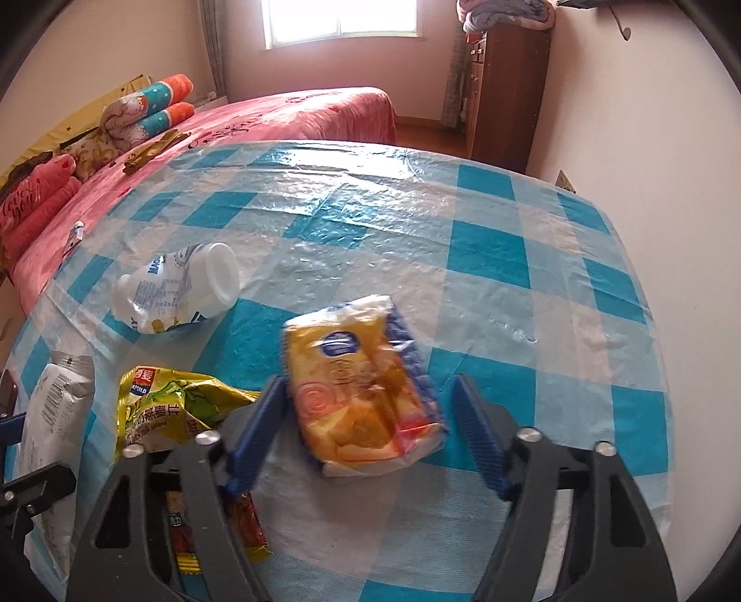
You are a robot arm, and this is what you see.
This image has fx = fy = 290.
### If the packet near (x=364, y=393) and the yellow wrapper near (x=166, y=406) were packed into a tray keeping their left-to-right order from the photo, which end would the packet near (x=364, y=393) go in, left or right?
right

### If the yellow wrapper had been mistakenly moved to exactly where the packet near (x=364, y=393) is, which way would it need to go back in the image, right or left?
left

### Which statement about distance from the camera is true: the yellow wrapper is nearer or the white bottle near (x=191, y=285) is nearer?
the yellow wrapper is nearer

